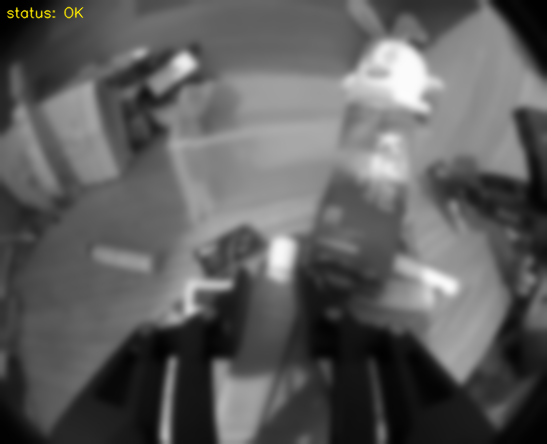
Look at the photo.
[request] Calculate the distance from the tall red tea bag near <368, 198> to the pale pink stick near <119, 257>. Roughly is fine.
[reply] around 19 cm
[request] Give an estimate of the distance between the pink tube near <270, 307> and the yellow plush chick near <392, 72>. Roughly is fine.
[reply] around 40 cm
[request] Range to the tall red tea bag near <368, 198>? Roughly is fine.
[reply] around 12 cm
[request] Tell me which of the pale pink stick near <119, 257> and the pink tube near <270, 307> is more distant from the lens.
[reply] the pale pink stick
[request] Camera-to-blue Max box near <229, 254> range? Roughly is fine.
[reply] around 15 cm
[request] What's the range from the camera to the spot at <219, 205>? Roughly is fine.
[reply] around 18 cm
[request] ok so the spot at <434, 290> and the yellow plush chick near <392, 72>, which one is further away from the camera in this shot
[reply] the yellow plush chick near <392, 72>
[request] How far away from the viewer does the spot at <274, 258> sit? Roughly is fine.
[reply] around 13 cm
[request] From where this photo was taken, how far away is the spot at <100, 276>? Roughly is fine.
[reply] around 13 cm
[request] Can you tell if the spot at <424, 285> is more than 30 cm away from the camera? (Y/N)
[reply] N
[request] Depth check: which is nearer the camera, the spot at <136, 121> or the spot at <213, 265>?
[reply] the spot at <213, 265>
